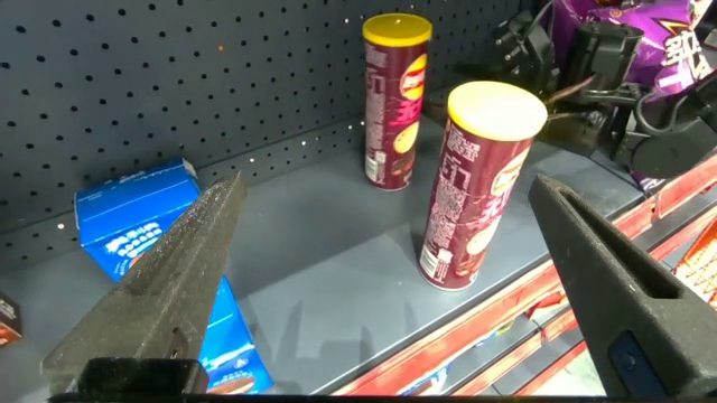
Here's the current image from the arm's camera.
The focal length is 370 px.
How far away from the viewer does pixel (672,38) sit?
Pixel (672,38) has a depth from the camera of 46.6 cm.
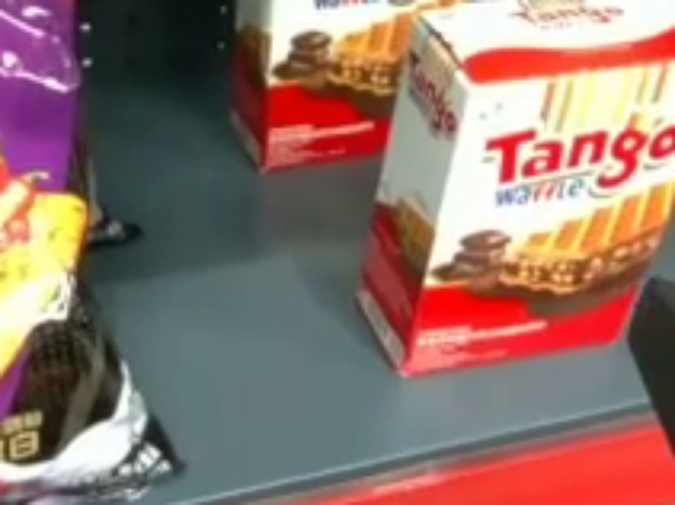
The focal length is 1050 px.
How far away from the viewer does pixel (375,231) sit?
Pixel (375,231) has a depth from the camera of 43.5 cm.
